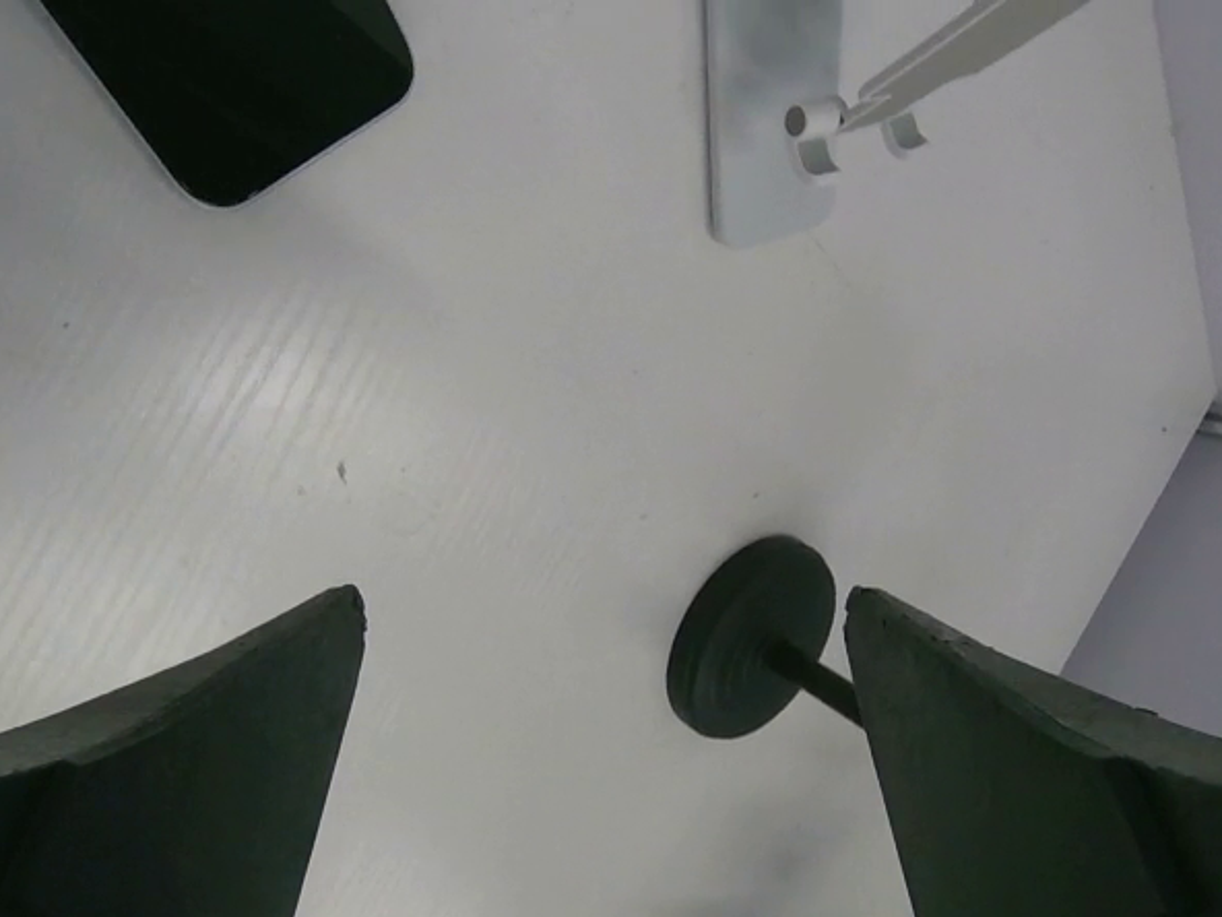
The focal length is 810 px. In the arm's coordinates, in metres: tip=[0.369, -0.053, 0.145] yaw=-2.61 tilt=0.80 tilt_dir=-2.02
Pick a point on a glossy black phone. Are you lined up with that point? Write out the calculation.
Glossy black phone: at (238, 91)
Going straight down, the gripper lands at: (319, 415)
Offset right in the picture ≈ -0.009 m
Offset up in the picture ≈ 0.084 m
Picture right, in the arm's axes = (cos(yaw), sin(yaw)) = (cos(-2.61), sin(-2.61)) = (-0.862, -0.507)
Picture up, in the arm's axes = (-sin(yaw), cos(yaw)) = (0.507, -0.862)
Move = offset right * picture right + offset up * picture up = -0.009 * (-0.862, -0.507) + 0.084 * (0.507, -0.862) = (0.050, -0.068) m
Target = tip + move = (0.369, -0.053) + (0.050, -0.068) = (0.419, -0.121) m
Distance to move = sqrt(0.050^2 + (-0.068)^2) = 0.084 m
Lined up (within 0.02 m)? 0.084 >= 0.02, so no
